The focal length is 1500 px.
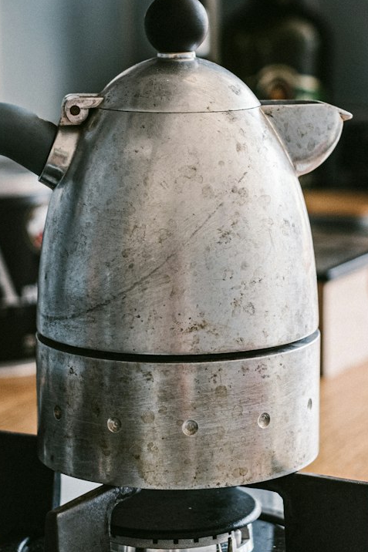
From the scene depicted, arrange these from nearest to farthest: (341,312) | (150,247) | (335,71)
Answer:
(150,247) < (341,312) < (335,71)

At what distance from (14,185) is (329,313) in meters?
0.27

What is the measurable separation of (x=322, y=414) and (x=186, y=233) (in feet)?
1.53

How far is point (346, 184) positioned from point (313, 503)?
0.89 metres

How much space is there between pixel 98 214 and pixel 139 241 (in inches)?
1.0

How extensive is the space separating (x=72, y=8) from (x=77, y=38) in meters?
0.03

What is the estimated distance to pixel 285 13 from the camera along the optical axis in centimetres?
153

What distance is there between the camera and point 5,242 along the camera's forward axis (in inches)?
46.0

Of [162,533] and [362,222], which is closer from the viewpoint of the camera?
[162,533]

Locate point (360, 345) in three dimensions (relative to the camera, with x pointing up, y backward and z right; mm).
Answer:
(-58, -1263, 148)

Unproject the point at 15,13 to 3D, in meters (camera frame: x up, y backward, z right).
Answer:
(0.25, -1.40, -0.16)

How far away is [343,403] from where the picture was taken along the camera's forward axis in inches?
44.2

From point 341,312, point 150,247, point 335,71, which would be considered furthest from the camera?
point 335,71

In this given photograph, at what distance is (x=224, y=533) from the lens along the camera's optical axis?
70cm

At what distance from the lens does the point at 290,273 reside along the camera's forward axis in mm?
680

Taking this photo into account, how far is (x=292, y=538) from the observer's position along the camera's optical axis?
0.70 meters

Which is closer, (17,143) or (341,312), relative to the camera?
(17,143)

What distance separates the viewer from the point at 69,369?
26.8 inches

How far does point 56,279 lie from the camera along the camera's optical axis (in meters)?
0.69

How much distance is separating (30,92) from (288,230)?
79cm

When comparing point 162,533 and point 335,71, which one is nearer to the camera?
point 162,533

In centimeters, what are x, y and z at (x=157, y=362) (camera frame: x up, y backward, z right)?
(-4, -65, -1)

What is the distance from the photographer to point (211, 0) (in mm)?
1659
